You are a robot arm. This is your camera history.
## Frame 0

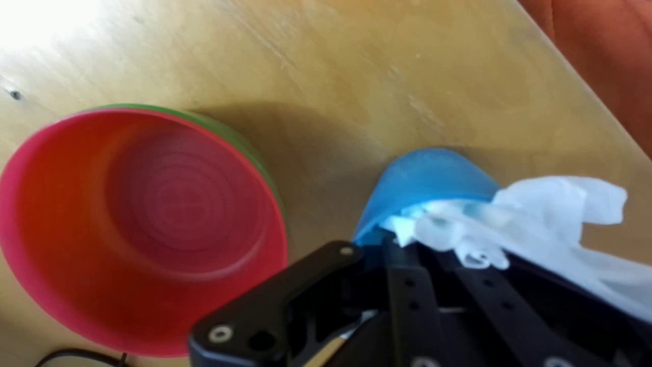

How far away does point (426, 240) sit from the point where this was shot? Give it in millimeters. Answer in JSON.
{"value_mm": 129}

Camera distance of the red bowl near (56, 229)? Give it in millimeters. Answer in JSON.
{"value_mm": 173}

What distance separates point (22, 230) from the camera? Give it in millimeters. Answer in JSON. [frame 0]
{"value_mm": 157}

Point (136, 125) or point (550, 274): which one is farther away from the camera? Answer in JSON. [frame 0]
{"value": "point (136, 125)"}

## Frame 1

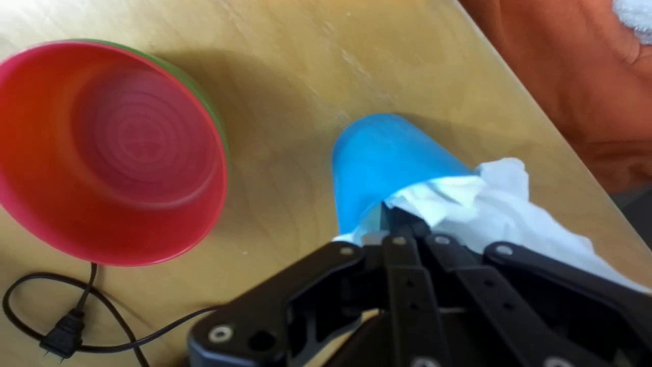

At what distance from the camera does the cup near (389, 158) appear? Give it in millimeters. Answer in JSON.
{"value_mm": 177}

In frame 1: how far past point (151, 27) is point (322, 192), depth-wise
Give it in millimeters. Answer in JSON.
{"value_mm": 48}

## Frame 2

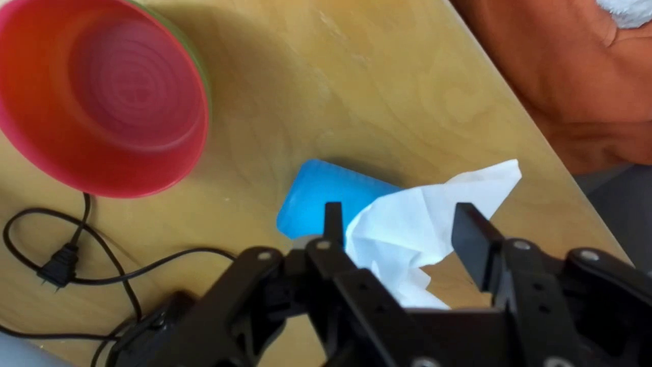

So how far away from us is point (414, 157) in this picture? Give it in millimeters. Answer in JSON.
{"value_mm": 283}

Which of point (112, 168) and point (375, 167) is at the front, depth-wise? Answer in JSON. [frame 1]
{"value": "point (375, 167)"}

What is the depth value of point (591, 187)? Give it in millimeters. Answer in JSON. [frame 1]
{"value_mm": 261}

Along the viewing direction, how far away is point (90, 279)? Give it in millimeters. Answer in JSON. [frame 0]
{"value_mm": 185}

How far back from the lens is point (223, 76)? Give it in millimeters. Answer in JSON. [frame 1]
{"value_mm": 219}

